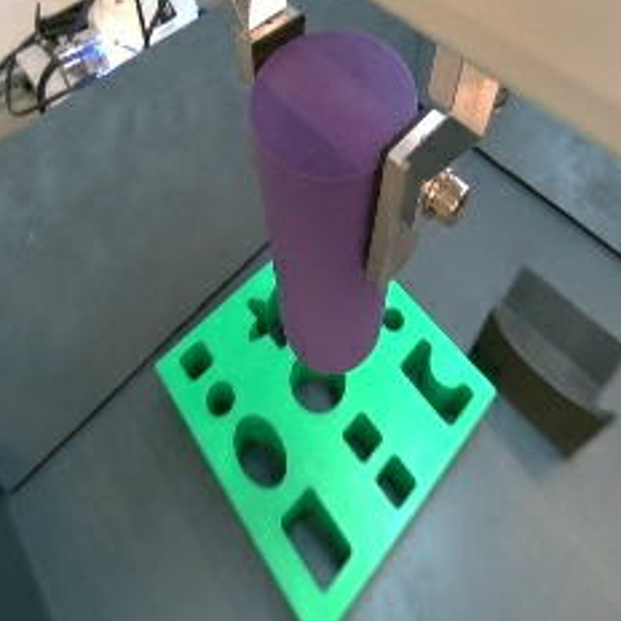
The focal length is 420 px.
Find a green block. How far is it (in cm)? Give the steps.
Pixel: (322, 475)
Endpoints: (233, 503), (435, 324)
Size in pixels = sqrt((435 - 233)^2 + (503 - 324)^2) = 270 px
Actual size ≈ 23.0 cm
Distance from the camera = focal length * actual size / size in pixels = 420 * 23.0 / 270 = 35.8 cm
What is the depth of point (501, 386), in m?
0.43
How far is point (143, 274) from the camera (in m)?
0.44
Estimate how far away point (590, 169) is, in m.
0.59
